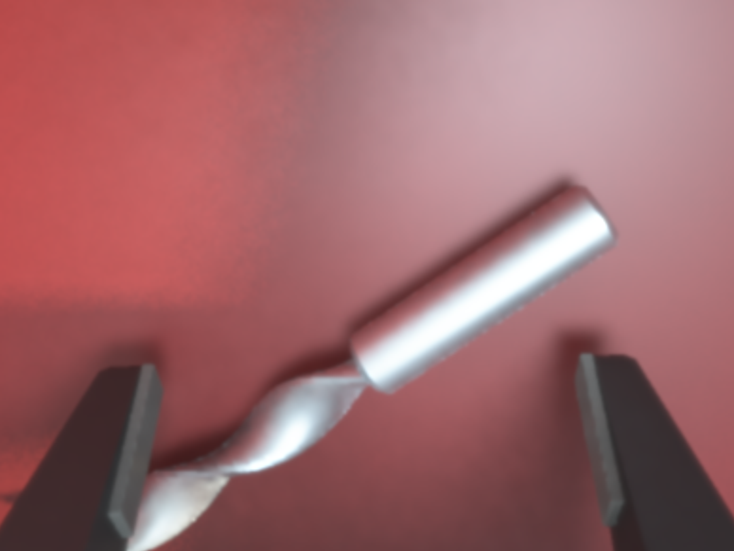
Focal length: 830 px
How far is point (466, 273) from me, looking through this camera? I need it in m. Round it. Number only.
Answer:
0.11
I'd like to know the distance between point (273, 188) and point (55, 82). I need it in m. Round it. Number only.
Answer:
0.03
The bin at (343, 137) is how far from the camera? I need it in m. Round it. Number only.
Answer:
0.12
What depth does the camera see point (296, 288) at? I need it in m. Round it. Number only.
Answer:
0.12
